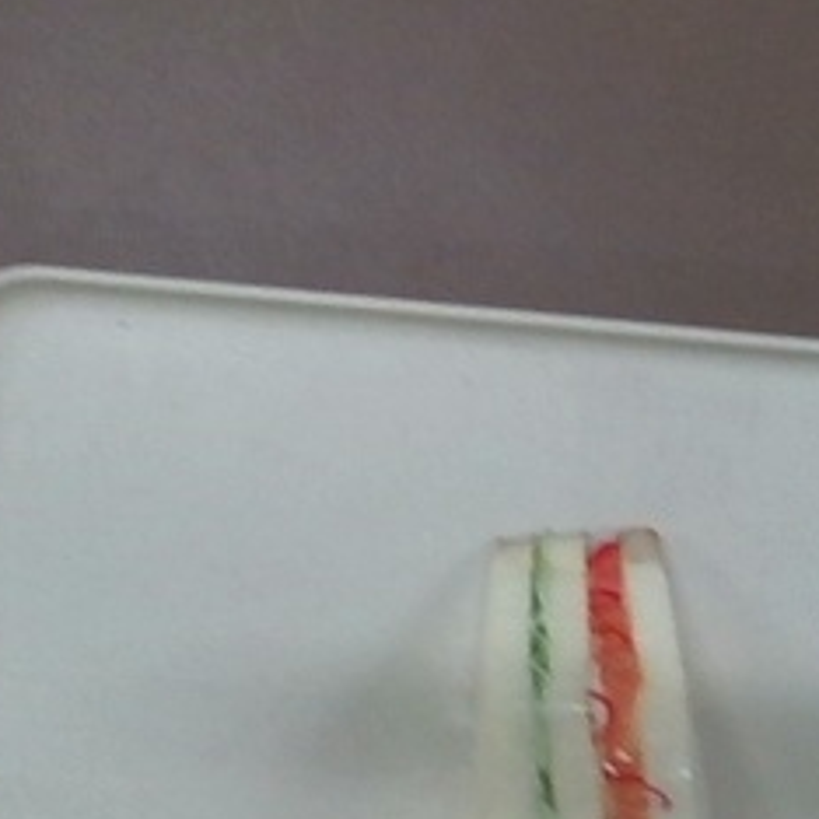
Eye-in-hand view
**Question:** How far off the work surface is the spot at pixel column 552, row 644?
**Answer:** About 3.1 centimeters

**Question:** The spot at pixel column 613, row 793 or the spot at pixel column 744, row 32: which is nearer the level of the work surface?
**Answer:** The spot at pixel column 744, row 32

